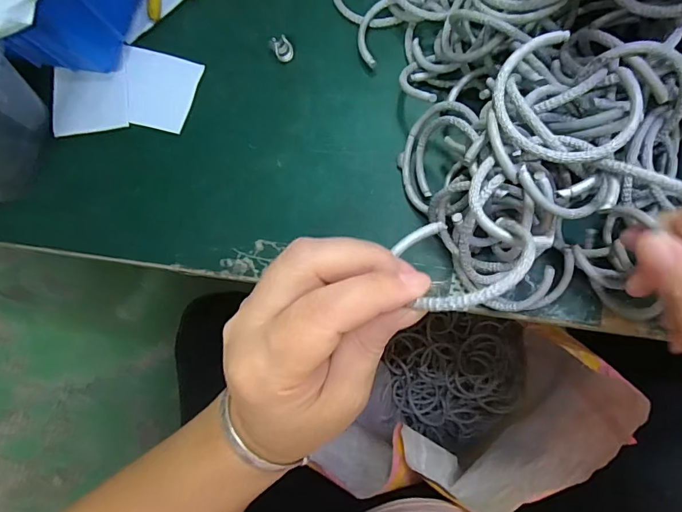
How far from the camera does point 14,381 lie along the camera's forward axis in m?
1.13

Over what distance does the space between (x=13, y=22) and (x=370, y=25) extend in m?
0.19

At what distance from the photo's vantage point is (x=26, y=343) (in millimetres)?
1135

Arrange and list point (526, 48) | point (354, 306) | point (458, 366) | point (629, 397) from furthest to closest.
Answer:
point (458, 366) > point (629, 397) > point (526, 48) > point (354, 306)

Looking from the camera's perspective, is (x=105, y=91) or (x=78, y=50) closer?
(x=78, y=50)

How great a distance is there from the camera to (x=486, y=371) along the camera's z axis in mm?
592

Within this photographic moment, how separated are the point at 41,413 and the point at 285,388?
1212mm

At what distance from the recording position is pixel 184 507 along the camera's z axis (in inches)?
8.75

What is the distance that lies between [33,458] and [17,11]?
1.29 metres

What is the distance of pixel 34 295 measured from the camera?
1.13 m

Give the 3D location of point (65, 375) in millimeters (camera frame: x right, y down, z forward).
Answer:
(-651, 285, 1108)

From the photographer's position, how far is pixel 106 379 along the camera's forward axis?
1114 mm

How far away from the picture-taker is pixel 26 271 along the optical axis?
1.13 meters

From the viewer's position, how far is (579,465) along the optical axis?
1.037 feet

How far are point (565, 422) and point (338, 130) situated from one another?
313 millimetres

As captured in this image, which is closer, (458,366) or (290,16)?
(290,16)

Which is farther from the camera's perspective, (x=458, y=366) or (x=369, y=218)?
(x=458, y=366)

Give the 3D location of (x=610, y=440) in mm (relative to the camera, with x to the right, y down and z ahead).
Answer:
(198, 135, 303)

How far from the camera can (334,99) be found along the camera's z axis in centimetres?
29.6

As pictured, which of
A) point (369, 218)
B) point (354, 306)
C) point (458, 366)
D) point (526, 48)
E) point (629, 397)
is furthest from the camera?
point (458, 366)

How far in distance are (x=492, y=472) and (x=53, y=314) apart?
1094mm

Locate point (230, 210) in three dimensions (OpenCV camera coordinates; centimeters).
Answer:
(-7.1, -2.9, 29.4)

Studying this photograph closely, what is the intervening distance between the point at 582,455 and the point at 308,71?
0.35 m
